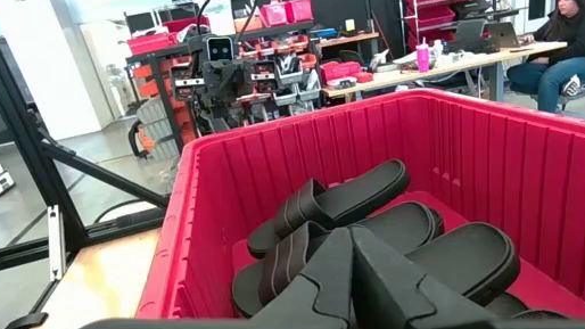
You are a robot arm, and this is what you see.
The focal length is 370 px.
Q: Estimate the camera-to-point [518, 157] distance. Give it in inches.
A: 17.0
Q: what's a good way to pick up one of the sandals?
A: grip it by the wide strap or pinch the edge of the sole, and lift gently so it doesn't drag the others along.
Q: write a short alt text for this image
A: black slide sandals in a bright red-pink bin with a robot gripper in front, in a busy workshop.
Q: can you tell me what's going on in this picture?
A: a dark gripper is reaching into a pinkish-red plastic bin holding some black slide sandals, with a workshop full of shelves, tables and a seated person behind it.
